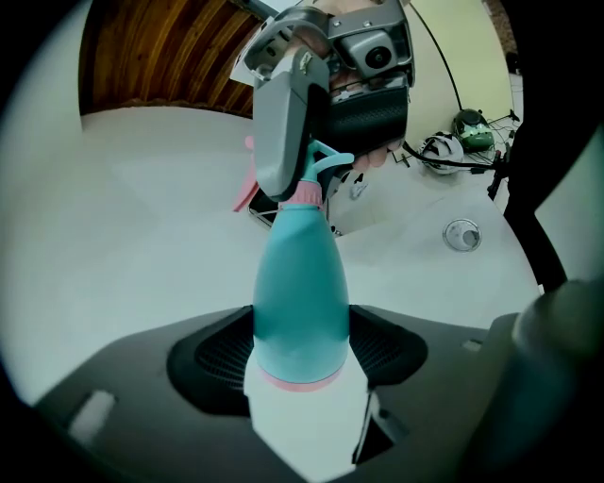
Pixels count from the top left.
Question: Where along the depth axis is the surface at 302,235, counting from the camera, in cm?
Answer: 6.8 centimetres

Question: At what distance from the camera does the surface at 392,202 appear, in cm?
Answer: 118.7 centimetres

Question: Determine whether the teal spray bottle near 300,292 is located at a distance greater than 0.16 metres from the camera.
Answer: no

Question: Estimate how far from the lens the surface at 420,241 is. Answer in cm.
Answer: 21.9 centimetres

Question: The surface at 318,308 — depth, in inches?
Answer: 2.5 inches

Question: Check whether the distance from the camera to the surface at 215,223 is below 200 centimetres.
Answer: yes

